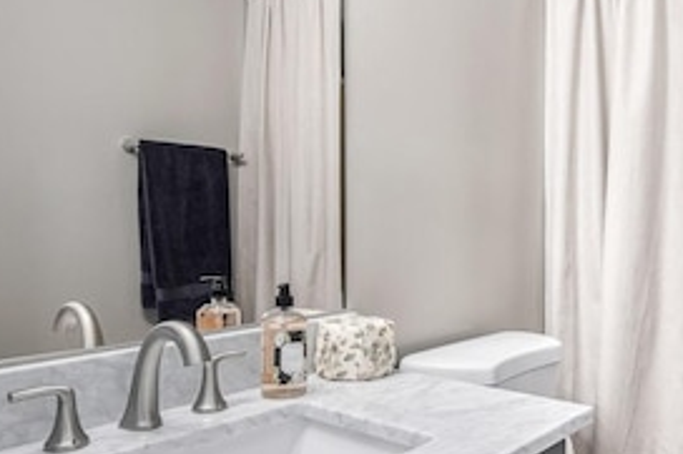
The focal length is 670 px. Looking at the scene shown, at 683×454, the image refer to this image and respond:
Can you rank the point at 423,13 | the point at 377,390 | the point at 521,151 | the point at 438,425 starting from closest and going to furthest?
1. the point at 438,425
2. the point at 377,390
3. the point at 423,13
4. the point at 521,151

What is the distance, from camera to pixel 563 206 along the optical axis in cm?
186

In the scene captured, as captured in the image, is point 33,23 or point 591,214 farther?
point 591,214

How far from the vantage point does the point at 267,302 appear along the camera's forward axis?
4.25 feet

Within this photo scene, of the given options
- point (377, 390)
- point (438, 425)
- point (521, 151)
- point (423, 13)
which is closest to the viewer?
point (438, 425)

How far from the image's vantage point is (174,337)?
39.7 inches

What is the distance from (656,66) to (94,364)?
147cm

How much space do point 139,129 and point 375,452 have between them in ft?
2.03

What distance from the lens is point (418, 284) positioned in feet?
5.13

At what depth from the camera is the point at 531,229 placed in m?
1.89

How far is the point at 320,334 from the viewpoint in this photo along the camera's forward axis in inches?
50.4

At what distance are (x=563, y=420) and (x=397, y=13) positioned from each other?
972 mm

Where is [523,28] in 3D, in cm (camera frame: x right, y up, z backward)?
(53, 57, -185)

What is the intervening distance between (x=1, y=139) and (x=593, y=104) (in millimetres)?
1406

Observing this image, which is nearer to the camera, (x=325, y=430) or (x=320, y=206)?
(x=325, y=430)

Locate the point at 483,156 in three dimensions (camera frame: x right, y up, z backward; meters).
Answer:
(0.38, 0.19, -1.74)

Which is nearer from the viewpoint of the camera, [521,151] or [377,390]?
[377,390]

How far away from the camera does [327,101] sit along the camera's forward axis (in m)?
1.37

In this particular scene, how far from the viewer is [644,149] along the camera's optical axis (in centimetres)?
166

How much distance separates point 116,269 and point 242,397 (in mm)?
296

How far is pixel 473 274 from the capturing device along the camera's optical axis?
5.59 feet

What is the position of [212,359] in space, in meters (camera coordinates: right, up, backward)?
(-0.18, -0.20, -1.05)

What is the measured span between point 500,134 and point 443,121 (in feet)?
0.83
